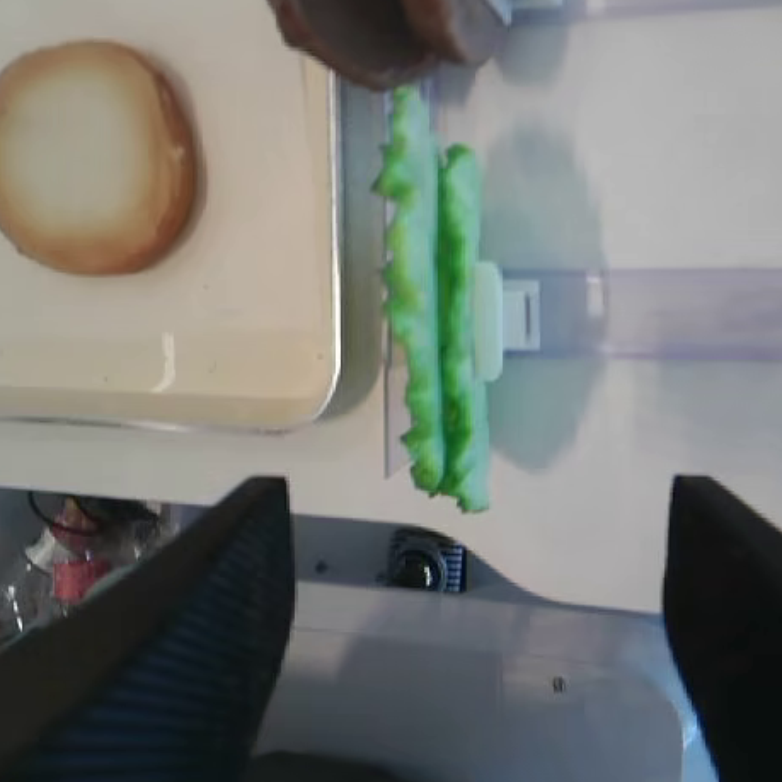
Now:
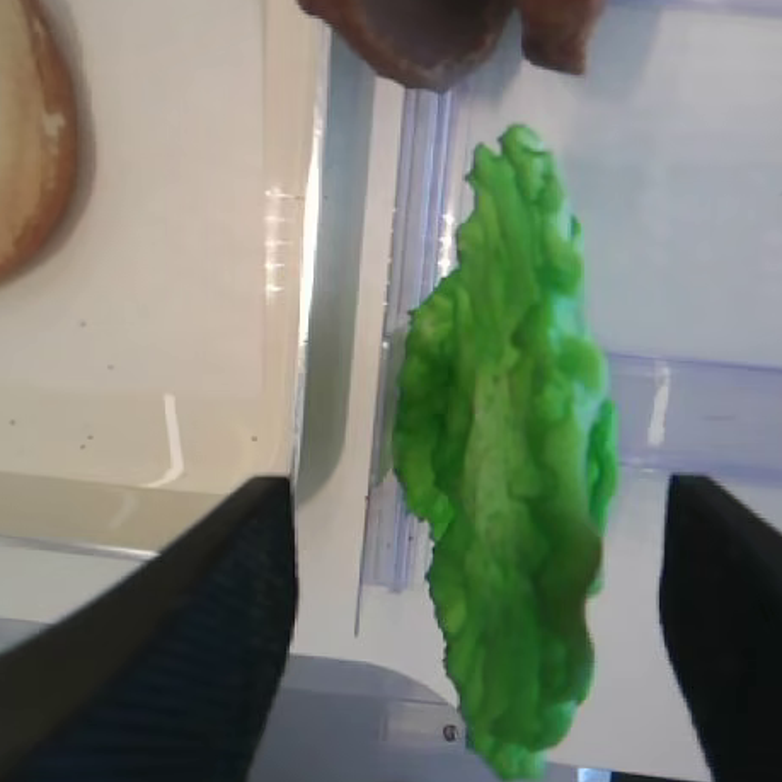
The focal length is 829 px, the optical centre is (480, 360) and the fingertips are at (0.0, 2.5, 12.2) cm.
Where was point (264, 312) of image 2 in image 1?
[314, 267]
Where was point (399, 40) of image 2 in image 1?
[350, 54]
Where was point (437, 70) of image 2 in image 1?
[386, 74]
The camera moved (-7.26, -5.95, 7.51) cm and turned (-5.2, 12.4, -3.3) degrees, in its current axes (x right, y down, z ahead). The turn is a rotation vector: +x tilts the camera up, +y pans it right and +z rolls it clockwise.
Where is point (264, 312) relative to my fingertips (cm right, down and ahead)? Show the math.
Match in image 1: (314, 267)
Lens distortion: small
Without the rotation = (314, 267) rotated by (5.2, -12.4, 3.3) degrees = (120, 164)
Parallax in y = 164 - 312 = -148 px
Pixels from centre = 164 - 360 = -196 px
Depth = (focal length * move down - pixels from centre * move ahead) / parallax = (829 * (-5.95) - (-196) * 7.51) / (-148) = (-4932.55 - (-1471.96)) / (-148) = -3460.59 / (-148) = 23.4 cm
Right of the camera = (x - centre x) * depth / focal length = (264 - 480) * 23.4 / 829 = -6.1 cm
Down from the camera = (y - centre y) * depth / focal length = (312 - 360) * 23.4 / 829 = -1.4 cm
Offset = (right, down, depth) - fingertips = (-6.1, -1.4, 23.4) - (0.0, 2.5, 12.2) = (-6.1, -3.9, 11.2) cm
Between the fingers? no
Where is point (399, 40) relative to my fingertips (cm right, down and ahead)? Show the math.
Match in image 1: (350, 54)
Lens distortion: small
Without the rotation = (350, 54) rotated by (5.2, -12.4, 3.3) degrees = (170, -70)
Parallax in x = 170 - 399 = -229 px
Pixels from centre = 170 - 480 = -310 px
Depth = (focal length * move right - pixels from centre * move ahead) / parallax = (829 * (-7.26) - (-310) * 7.51) / (-229) = (-6018.54 - (-2328.1)) / (-229) = -3690.44 / (-229) = 16.1 cm
Right of the camera = (x - centre x) * depth / focal length = (399 - 480) * 16.1 / 829 = -1.6 cm
Down from the camera = (y - centre y) * depth / focal length = (40 - 360) * 16.1 / 829 = -6.2 cm
Offset = (right, down, depth) - fingertips = (-1.6, -6.2, 16.1) - (0.0, 2.5, 12.2) = (-1.6, -8.7, 3.9) cm
Between the fingers? no
